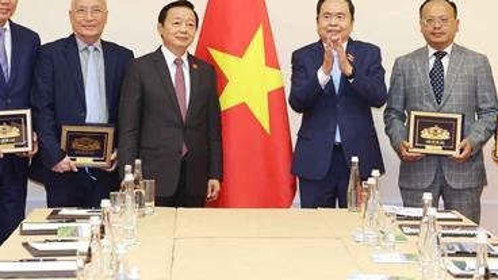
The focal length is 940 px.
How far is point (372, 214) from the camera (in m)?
3.518
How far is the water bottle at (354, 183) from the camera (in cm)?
405.5
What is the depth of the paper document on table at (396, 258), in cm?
316.4
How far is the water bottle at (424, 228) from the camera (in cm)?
289.4
